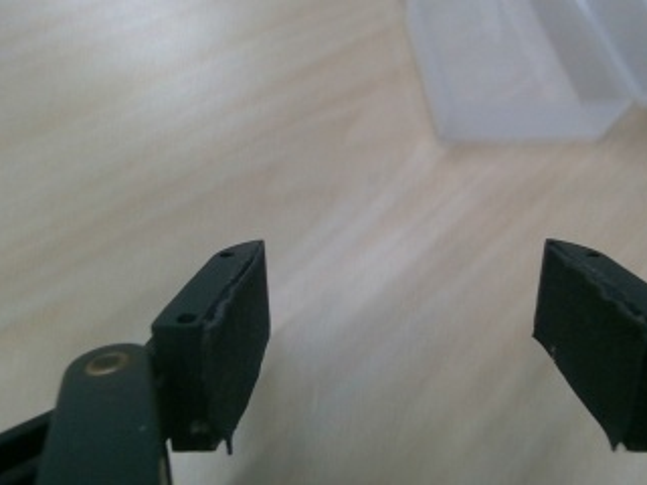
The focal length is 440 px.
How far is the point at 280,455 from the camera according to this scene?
111mm

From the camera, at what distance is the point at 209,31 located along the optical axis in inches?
7.33

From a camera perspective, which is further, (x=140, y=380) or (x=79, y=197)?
(x=79, y=197)

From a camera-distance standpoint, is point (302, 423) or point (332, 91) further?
point (332, 91)

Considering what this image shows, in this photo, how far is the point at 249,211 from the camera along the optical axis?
145mm

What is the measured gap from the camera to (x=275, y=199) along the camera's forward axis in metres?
0.148

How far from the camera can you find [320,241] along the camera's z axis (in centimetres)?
14.0

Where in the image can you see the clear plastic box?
(579, 61)

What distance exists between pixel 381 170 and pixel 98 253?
94 mm

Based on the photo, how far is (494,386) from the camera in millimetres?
119

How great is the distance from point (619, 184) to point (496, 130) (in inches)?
1.95

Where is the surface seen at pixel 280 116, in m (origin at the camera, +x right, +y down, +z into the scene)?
(-0.016, -0.047, 0.165)

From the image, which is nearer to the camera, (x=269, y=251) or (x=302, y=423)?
(x=302, y=423)

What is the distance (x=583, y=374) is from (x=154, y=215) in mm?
126

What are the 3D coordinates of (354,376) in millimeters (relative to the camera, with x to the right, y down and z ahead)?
(9, 37, 120)

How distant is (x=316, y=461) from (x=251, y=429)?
0.018m

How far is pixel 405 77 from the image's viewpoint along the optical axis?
0.176m

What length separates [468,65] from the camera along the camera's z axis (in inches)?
7.11
